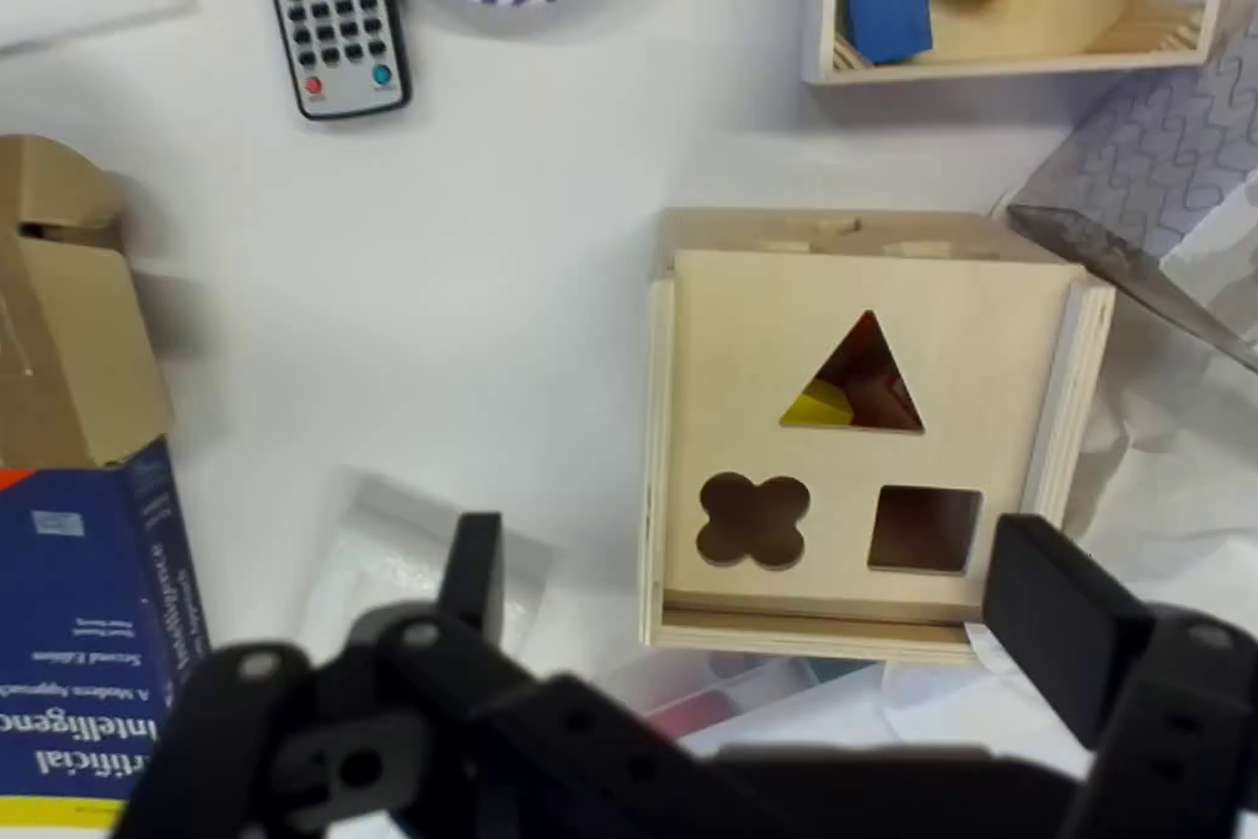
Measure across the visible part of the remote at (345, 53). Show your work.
Real size ≈ 4.9 cm
Edge pixels: (289, 62), (402, 44)
Size in the image = √((402 − 289)² + (62 − 44)²) = 114 px
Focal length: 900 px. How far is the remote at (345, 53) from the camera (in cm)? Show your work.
Distance = focal length × real size ÷ size in the image = 900 × 4.9 ÷ 114 = 38.7 cm
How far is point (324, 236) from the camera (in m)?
0.428
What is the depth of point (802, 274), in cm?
28.3
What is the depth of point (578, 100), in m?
0.393
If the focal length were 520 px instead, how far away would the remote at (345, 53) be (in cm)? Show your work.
Distance = focal length × real size ÷ size in the image = 520 × 4.9 ÷ 114 = 22.4 cm
